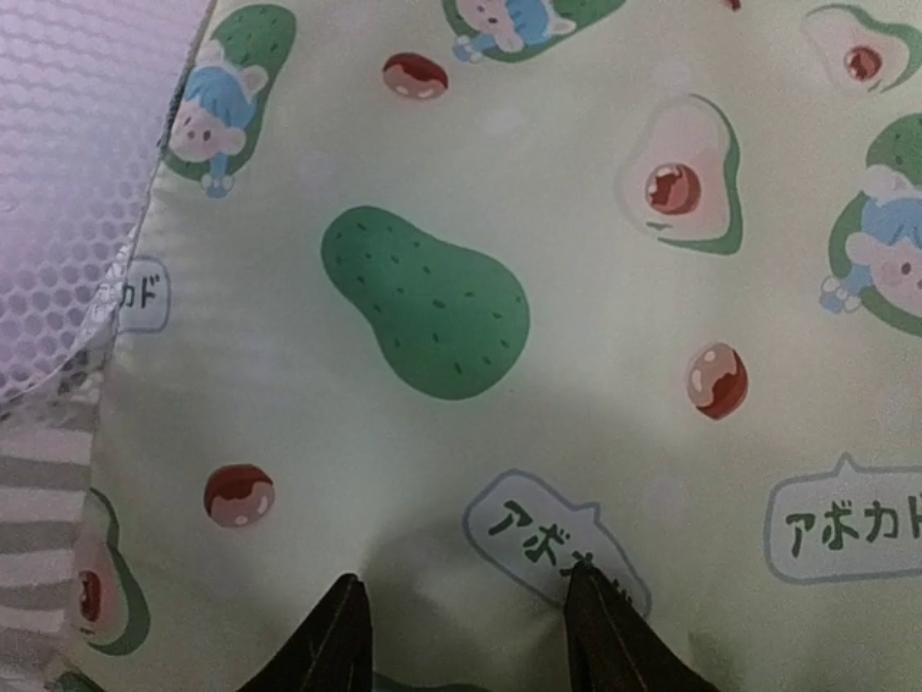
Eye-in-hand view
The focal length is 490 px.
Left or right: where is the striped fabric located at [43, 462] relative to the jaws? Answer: left
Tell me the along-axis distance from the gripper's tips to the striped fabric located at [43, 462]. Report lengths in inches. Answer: 0.6
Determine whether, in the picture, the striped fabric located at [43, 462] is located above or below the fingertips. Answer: above
